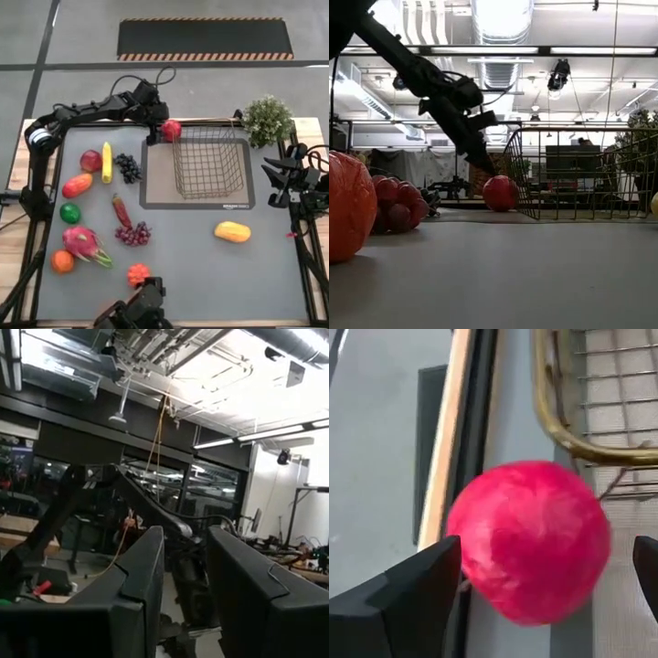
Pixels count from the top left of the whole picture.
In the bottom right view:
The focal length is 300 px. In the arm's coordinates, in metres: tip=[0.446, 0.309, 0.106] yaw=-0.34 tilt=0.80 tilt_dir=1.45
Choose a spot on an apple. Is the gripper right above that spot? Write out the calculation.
Apple: at (528, 541)
Where the gripper would land: (550, 551)
Gap right in the picture ≈ -0.009 m
Gap up in the picture ≈ 0.004 m
Picture right, in the arm's axes = (cos(yaw), sin(yaw)) = (cos(-0.34), sin(-0.34)) = (0.943, -0.333)
Picture up, in the arm's axes = (-sin(yaw), cos(yaw)) = (0.333, 0.943)
Move = gap right × picture right + gap up × picture up = -0.009 × (0.943, -0.333) + 0.004 × (0.333, 0.943) = (-0.007, 0.007) m
New position = tip + move = (0.446, 0.309) + (-0.007, 0.007) = (0.439, 0.316) m
Length of the move = √((-0.007)² + 0.007²) = 0.010 m
Lined up (within 0.02 m)? 0.010 < 0.02, so yes
